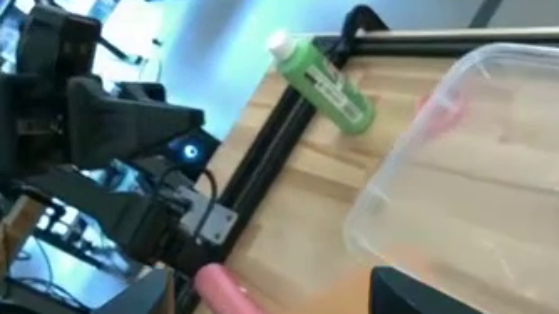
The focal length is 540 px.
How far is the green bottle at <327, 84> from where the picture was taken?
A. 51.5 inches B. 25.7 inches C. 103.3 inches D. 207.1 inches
B.
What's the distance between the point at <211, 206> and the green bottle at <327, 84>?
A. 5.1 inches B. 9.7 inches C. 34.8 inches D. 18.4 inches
B.
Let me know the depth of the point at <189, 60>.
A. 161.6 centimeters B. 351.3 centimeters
B.
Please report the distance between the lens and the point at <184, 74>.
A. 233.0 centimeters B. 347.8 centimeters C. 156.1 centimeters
B.
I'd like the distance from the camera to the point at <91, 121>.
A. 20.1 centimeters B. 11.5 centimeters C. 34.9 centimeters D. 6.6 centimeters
C.
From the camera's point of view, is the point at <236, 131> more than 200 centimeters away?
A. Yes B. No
B.
